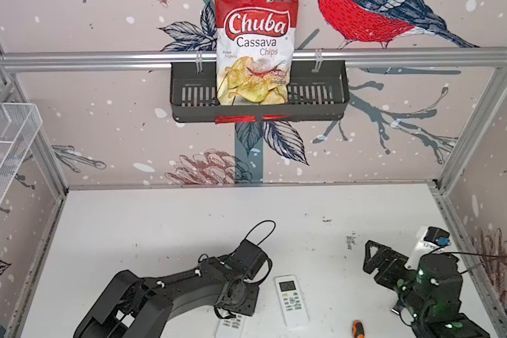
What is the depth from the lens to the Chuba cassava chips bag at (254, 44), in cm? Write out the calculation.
Edges: (216, 44), (292, 44)
Real size ≈ 16.6 cm
Apparent size = 292 − 216 = 76 px
Focal length ≈ 400 px
Depth = focal length × real size / apparent size = 400 × 16.6 / 76 = 87.4 cm
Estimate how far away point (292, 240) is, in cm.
109.7
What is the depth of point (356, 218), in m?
1.16
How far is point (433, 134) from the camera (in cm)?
114.6
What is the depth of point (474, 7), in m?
0.89
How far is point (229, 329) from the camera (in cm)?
92.7
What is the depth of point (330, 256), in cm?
107.5
